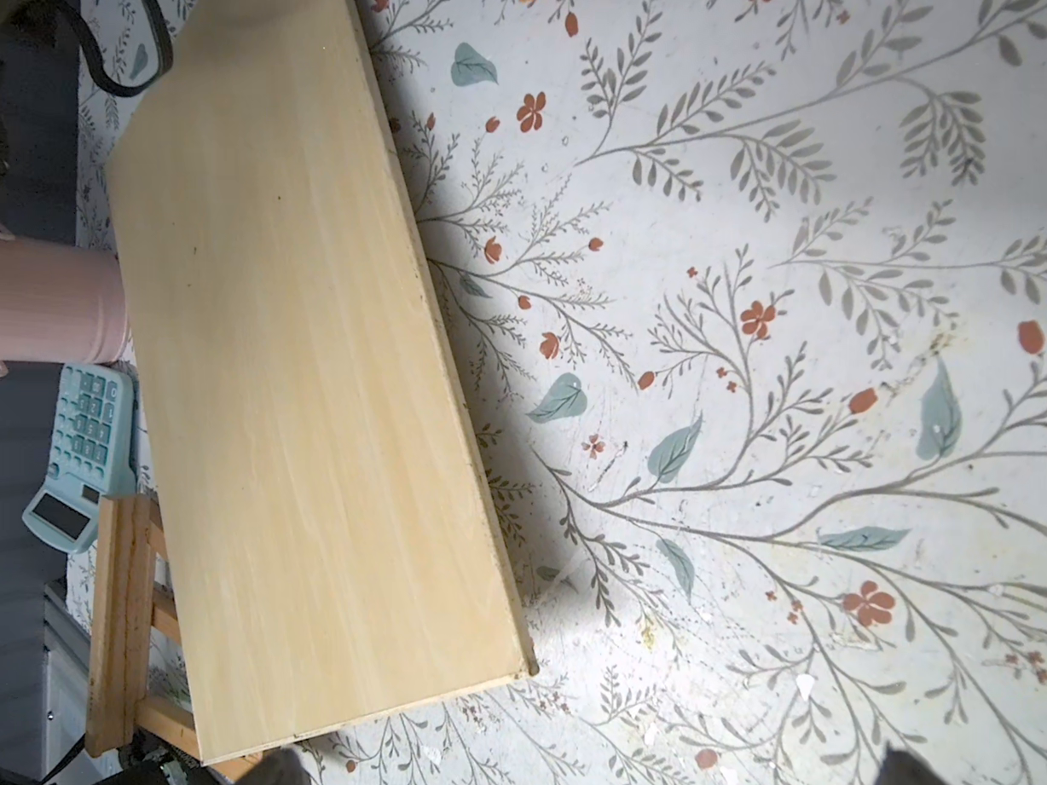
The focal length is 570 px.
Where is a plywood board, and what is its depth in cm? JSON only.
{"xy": [350, 612], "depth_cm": 30.0}
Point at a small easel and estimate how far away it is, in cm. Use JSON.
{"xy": [135, 605], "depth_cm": 44.8}
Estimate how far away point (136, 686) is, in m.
0.460
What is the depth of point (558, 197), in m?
0.262
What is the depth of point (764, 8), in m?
0.211
